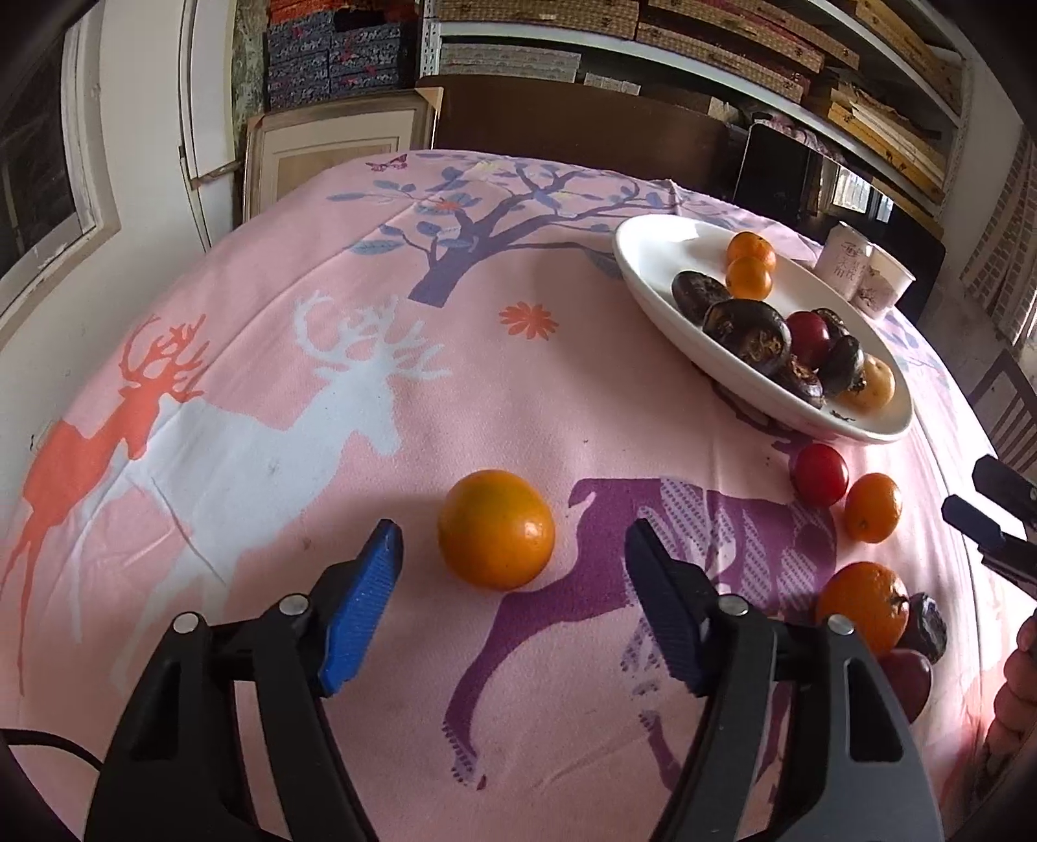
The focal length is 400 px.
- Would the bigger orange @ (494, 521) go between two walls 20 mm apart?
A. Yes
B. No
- B. No
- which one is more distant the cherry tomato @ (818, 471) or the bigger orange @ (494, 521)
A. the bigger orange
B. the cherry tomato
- B. the cherry tomato
